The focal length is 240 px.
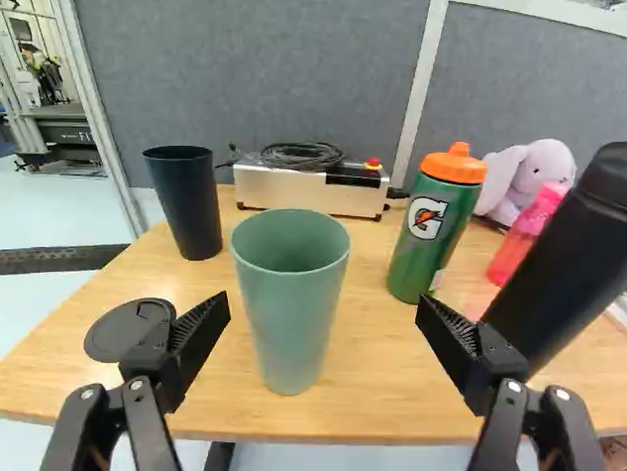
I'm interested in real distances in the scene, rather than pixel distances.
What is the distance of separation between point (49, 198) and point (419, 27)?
294.9 cm

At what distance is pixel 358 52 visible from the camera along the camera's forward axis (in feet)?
1.887

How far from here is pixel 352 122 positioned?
0.656 meters

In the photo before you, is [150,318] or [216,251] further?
[216,251]

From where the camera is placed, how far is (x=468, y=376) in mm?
111

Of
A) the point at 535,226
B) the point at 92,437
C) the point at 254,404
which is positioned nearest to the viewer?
the point at 92,437

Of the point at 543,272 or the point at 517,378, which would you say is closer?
the point at 517,378

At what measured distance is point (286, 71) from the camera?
0.604 m

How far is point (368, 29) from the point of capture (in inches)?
21.74

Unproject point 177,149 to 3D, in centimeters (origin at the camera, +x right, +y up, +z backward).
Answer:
(-20.7, 13.1, -37.2)

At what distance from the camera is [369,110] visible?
63.9 cm

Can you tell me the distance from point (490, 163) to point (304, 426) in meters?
0.623

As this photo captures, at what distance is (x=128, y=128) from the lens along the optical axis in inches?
27.09

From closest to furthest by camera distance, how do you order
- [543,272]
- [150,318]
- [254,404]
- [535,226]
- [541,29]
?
[543,272], [254,404], [150,318], [535,226], [541,29]

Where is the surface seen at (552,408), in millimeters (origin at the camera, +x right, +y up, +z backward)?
(97, -70, -86)

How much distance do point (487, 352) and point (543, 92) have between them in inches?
32.76

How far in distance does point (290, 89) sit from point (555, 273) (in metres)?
0.651

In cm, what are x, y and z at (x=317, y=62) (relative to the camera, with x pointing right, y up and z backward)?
(0.9, 42.1, -59.1)

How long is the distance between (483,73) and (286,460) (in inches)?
47.32

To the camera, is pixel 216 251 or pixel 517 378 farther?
pixel 216 251

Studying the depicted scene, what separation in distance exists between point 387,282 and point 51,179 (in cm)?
348.6

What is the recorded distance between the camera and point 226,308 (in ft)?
0.574

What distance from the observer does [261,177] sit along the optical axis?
1.735ft
